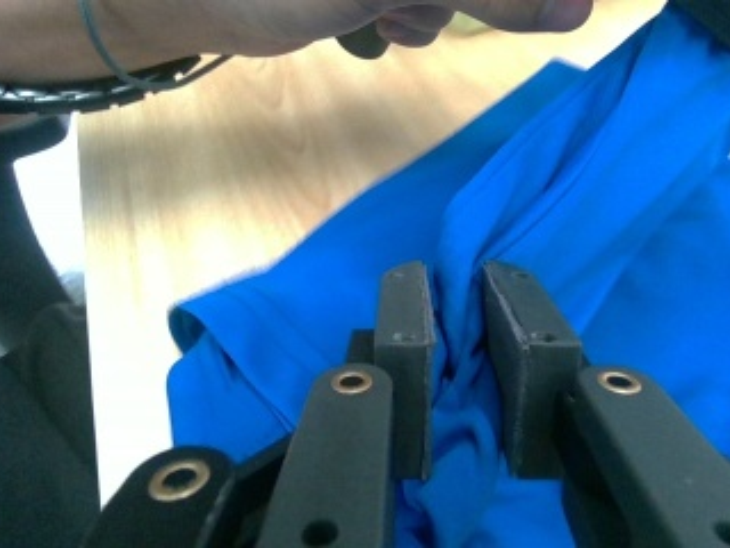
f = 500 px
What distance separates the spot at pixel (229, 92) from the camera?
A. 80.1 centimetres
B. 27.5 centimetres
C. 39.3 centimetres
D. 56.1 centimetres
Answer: B.
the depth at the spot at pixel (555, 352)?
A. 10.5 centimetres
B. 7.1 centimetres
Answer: B.
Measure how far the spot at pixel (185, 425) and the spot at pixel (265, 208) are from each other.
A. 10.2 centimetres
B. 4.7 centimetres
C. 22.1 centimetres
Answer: A.
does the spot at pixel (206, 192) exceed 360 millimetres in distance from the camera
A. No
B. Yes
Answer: A.
